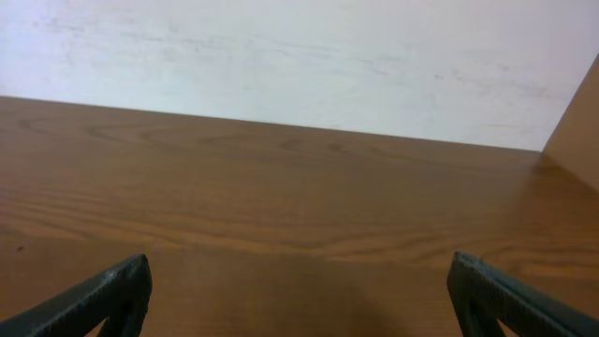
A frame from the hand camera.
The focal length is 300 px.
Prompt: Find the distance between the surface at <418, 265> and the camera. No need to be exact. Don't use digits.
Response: thirty-three centimetres

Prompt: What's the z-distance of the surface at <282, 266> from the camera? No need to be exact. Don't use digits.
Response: thirty-one centimetres

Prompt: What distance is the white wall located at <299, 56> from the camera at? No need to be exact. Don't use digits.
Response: fifty-four centimetres

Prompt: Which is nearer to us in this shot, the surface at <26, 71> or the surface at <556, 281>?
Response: the surface at <556, 281>

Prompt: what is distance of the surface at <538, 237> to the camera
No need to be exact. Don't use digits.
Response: thirty-nine centimetres

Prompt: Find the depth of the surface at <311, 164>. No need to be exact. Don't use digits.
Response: forty-nine centimetres

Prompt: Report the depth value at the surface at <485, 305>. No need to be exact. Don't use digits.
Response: eight centimetres

